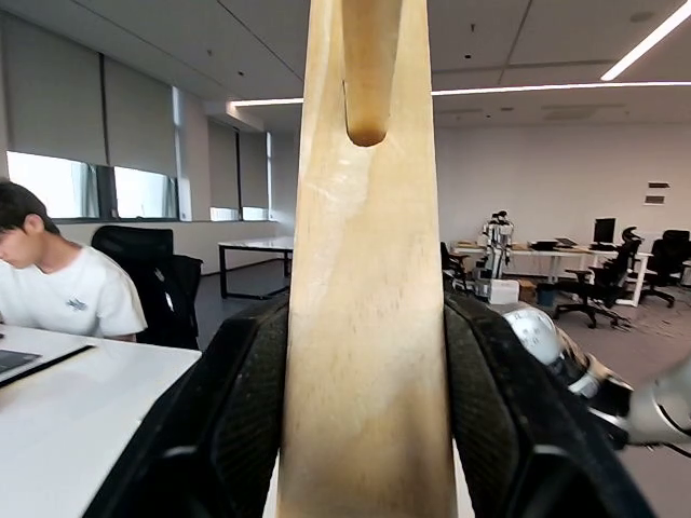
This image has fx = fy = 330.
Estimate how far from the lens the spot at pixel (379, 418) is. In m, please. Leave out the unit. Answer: 0.075
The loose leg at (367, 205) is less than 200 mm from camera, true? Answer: yes
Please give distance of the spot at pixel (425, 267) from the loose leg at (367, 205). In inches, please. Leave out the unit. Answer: 0.9
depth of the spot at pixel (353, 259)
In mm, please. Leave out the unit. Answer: 82
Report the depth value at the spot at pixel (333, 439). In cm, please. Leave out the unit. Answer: 7.4
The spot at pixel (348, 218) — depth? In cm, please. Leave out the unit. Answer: 8.5
